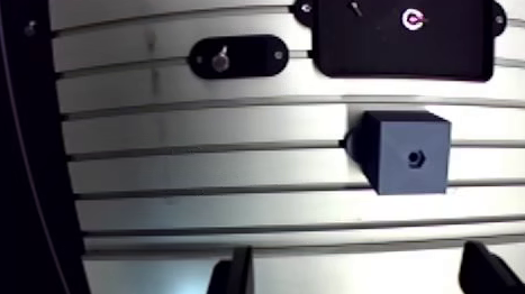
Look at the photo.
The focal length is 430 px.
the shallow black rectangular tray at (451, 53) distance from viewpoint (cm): 43
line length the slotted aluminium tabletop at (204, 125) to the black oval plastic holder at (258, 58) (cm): 9
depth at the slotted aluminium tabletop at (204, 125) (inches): 18
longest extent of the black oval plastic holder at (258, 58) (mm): 106
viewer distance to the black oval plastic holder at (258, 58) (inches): 17
